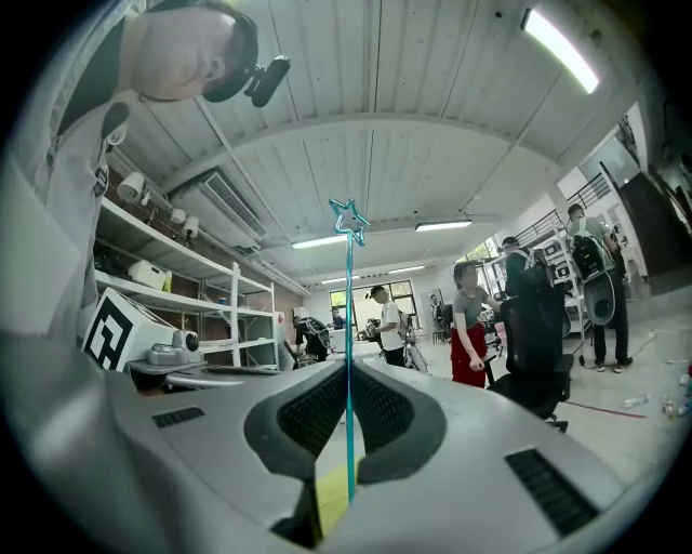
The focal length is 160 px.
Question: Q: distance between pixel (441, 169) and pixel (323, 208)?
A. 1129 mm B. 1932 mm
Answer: B

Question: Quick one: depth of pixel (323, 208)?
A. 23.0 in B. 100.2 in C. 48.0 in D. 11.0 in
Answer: B

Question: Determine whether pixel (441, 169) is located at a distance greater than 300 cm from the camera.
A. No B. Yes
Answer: A

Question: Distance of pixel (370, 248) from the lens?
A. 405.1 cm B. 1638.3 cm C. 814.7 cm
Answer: A

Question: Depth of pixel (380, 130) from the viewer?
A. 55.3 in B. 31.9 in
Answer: A

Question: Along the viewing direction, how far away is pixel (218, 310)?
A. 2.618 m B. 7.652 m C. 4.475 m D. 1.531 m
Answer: D

